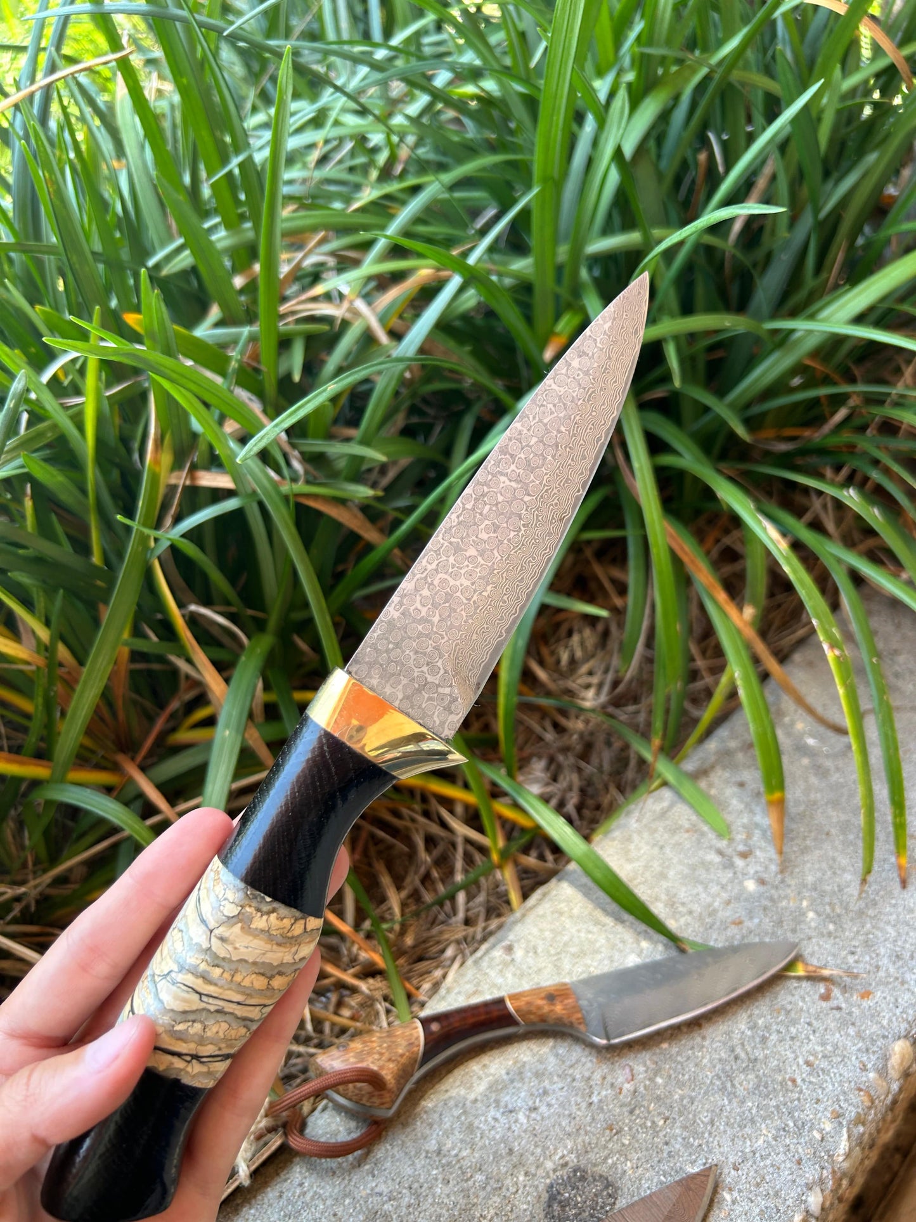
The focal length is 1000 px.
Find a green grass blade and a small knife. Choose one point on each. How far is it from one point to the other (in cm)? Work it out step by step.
Green grass blade: at (272, 237), depth ≈ 37.4 cm
Small knife: at (542, 1012), depth ≈ 37.0 cm
Gap in the image plane ≈ 30.3 cm
Depth gap = 37.4 - 37.0 = 0.4 cm
Distance = √(gap in the image plane² + depth gap²) = √(30.3² + 0.4²) = 30.3 cm
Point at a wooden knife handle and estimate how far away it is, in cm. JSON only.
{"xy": [441, 1040], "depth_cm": 36.6}
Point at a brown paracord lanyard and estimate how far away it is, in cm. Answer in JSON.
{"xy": [320, 1089], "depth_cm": 34.1}
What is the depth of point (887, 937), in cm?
39.0
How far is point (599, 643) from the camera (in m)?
0.50
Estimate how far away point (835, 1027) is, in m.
0.37
